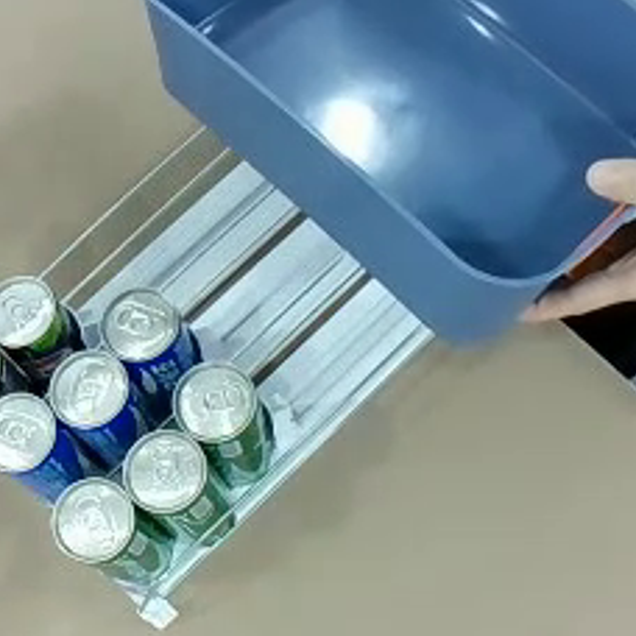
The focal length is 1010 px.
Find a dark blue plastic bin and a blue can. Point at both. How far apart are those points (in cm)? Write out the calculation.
Dark blue plastic bin: at (377, 37), depth ≈ 59.4 cm
Blue can: at (23, 442), depth ≈ 61.7 cm
Offset across the image ≈ 33.5 cm
Depth offset = 61.7 − 59.4 = 2.3 cm
Distance = √(offset across the image² + depth offset²) = √(33.5² + 2.3²) = 33.6 cm
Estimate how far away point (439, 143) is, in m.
0.571
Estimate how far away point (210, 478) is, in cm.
62.7
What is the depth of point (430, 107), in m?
0.578
